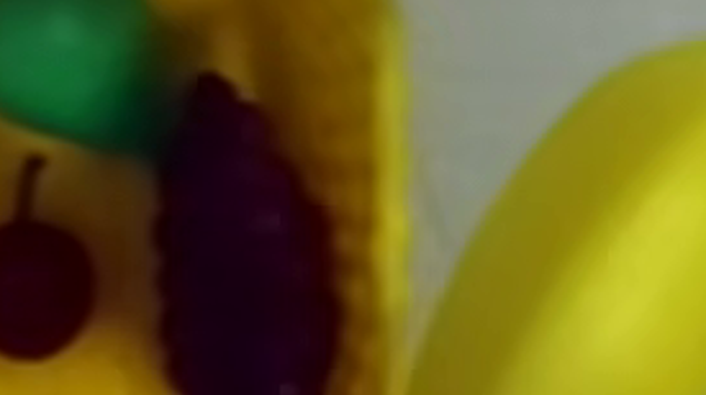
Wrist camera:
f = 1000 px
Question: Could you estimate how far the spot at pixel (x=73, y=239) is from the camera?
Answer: 33.4 cm

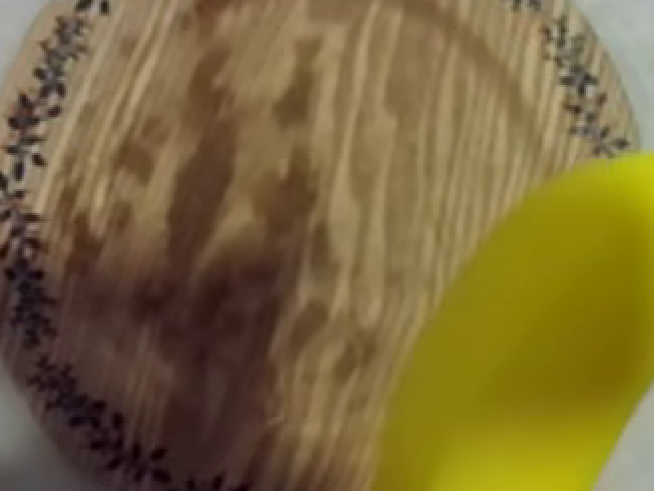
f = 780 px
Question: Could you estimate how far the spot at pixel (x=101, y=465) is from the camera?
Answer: 35.0 cm

